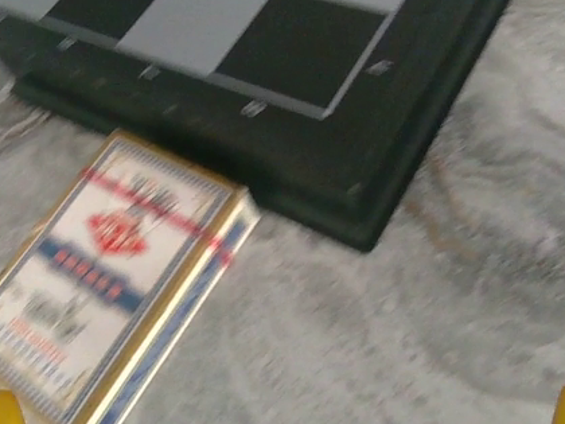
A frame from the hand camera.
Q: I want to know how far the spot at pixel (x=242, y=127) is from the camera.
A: 14.6 cm
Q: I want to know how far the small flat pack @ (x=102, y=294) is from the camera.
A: 15.8 cm
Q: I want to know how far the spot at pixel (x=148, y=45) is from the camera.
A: 16.8 cm
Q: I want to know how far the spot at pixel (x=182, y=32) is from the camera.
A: 16.7 cm
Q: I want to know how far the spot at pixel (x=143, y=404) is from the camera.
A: 15.5 cm
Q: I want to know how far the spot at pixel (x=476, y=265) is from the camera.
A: 15.5 cm
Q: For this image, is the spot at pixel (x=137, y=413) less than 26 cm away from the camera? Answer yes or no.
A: Yes
